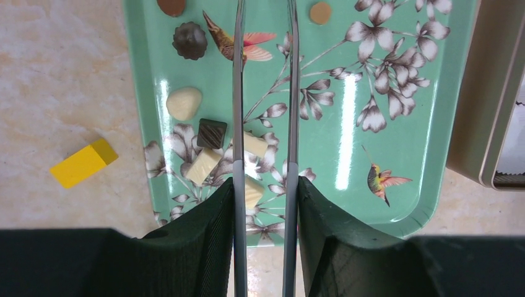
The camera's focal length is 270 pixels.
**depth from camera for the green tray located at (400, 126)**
281 millimetres

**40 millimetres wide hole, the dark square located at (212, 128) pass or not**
yes

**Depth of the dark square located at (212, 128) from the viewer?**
255 millimetres

